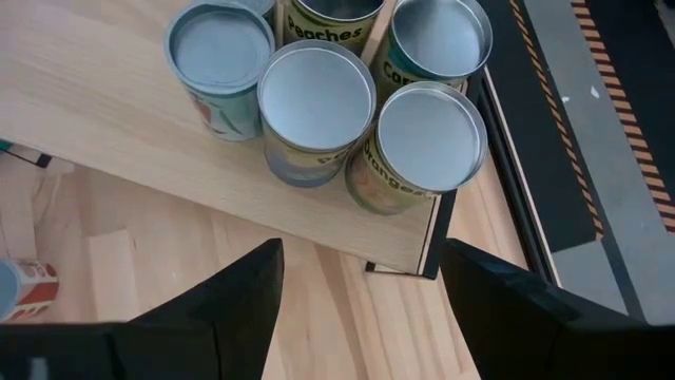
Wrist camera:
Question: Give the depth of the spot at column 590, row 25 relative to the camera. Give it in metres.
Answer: about 1.691m

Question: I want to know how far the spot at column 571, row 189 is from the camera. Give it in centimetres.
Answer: about 148.4cm

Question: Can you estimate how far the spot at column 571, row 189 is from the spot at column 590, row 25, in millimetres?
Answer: about 873mm

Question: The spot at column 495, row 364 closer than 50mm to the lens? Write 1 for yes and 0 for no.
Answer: 0

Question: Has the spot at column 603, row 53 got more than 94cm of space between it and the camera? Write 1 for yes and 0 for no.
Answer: 1

